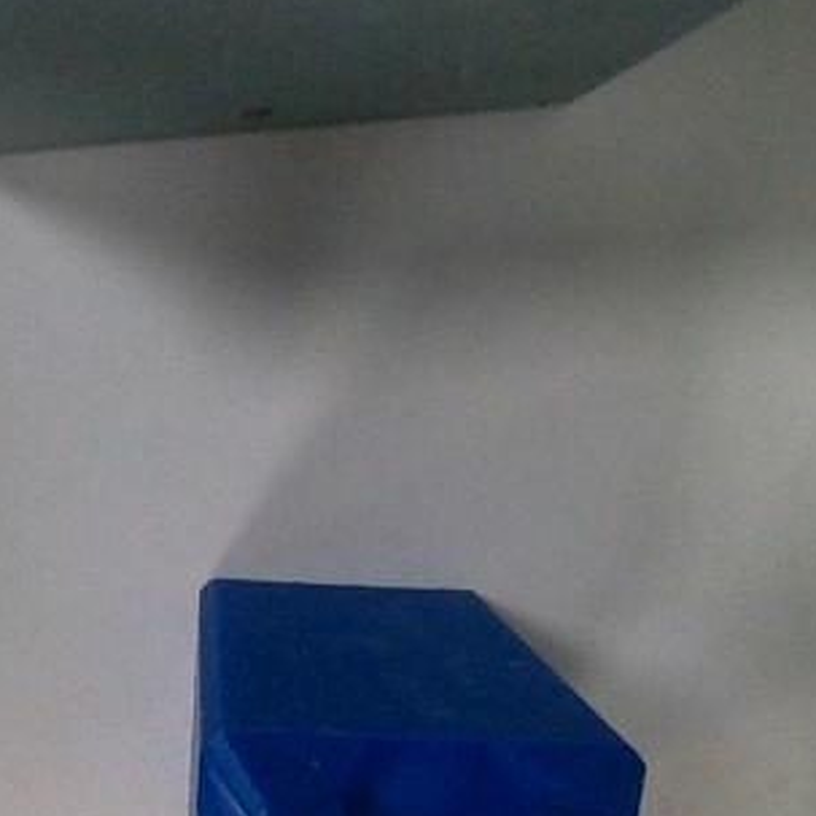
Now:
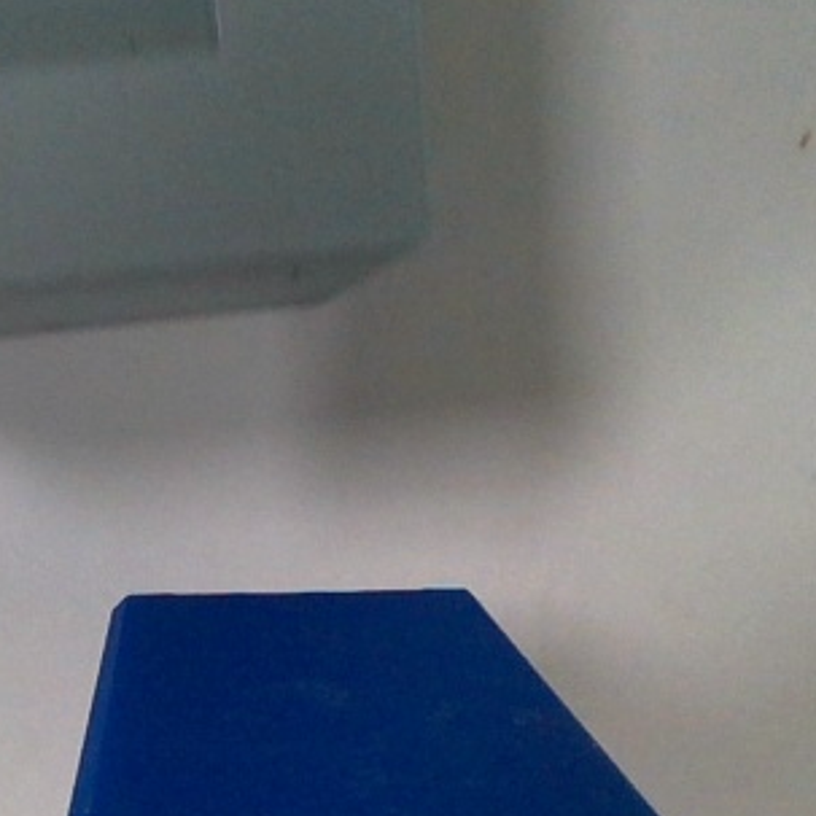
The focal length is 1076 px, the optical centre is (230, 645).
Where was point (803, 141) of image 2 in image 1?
out of view
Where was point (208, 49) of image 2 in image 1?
out of view
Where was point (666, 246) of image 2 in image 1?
out of view
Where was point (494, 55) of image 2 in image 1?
out of view
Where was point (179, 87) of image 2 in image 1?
out of view
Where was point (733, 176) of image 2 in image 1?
out of view
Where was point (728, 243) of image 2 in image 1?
out of view
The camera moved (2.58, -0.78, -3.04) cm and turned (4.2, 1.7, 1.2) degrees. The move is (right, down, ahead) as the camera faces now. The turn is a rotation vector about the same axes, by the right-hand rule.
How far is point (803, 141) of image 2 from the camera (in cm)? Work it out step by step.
Match in image 1: out of view, so can't triangulate
Depth by eye ≈ 20.2 cm
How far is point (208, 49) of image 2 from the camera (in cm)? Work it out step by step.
Match in image 1: out of view, so can't triangulate
Depth by eye ≈ 11.1 cm
